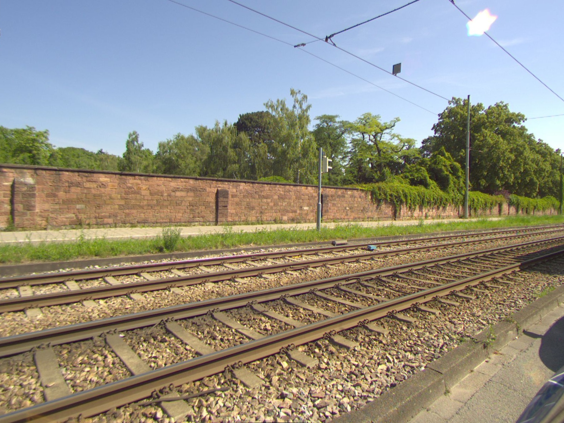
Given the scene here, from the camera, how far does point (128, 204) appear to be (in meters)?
13.3

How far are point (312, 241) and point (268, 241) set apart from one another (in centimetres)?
163

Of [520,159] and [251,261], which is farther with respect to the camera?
[520,159]

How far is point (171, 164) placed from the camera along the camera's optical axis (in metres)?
64.4

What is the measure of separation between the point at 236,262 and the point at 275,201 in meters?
9.64

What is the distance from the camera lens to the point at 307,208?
19619mm

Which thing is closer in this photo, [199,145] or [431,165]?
[431,165]

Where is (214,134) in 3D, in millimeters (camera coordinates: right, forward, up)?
(-9417, 48378, 10226)

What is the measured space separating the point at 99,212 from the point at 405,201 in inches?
817

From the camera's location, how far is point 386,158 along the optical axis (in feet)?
149

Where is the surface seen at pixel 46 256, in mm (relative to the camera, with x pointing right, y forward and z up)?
(-4690, 6935, -854)

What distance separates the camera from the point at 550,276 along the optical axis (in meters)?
7.75

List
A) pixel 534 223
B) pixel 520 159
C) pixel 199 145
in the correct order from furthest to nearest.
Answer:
pixel 199 145 > pixel 520 159 > pixel 534 223

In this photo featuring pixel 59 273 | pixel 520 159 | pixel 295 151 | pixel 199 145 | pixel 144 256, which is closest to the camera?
pixel 59 273

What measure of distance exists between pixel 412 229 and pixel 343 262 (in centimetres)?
849

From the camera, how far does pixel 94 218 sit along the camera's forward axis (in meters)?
12.6

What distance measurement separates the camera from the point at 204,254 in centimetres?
887

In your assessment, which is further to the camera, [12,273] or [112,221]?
[112,221]

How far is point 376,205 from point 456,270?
52.7 ft

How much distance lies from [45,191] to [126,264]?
6.33 metres

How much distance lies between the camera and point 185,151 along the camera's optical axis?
6179 cm

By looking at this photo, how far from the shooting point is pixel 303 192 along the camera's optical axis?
19411 mm

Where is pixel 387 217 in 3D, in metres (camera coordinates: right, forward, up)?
(7.45, 24.85, -0.39)
